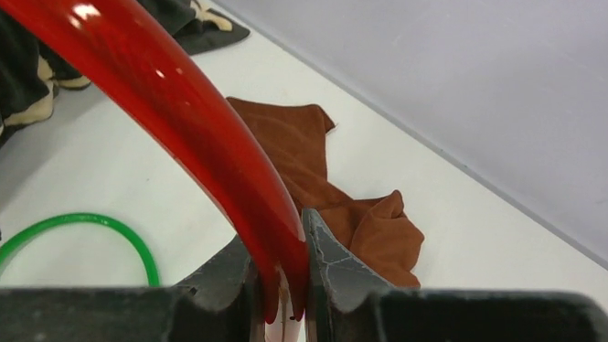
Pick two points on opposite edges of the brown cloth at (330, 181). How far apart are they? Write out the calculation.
Real span ≈ 33.7 cm
Endpoints: (258, 103), (411, 269)
Span in the image = √((411 - 258)² + (269 - 103)²) = 226 px
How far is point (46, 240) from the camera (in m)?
0.459
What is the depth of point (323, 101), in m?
0.691
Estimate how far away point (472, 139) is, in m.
0.680
